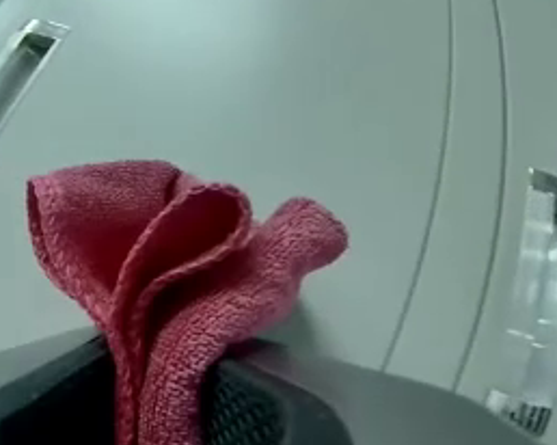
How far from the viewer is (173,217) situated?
8.2cm

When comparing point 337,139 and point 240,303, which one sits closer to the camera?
point 240,303

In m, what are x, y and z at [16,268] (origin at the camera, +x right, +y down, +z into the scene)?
(-0.110, 0.025, 0.111)

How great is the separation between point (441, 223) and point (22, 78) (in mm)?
220

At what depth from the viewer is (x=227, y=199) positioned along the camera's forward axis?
8.6 cm

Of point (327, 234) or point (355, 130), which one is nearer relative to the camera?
point (327, 234)

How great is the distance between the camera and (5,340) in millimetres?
104

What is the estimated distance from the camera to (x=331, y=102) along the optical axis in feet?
0.475

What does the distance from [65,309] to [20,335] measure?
2.5 centimetres

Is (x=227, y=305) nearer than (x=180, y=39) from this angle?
Yes

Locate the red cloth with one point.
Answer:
[167, 271]

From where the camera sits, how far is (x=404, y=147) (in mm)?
143

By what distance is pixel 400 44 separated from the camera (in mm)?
157

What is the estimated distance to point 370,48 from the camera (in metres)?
0.154

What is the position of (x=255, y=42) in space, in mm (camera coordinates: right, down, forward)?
(-7, -88, 149)

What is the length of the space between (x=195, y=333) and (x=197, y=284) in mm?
13

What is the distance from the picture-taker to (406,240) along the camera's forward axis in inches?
5.29
